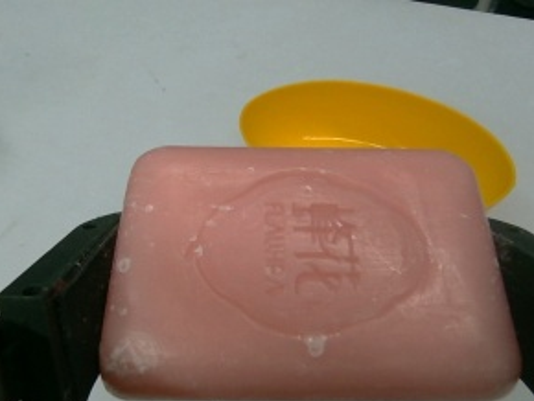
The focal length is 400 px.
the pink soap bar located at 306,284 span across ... 5 centimeters
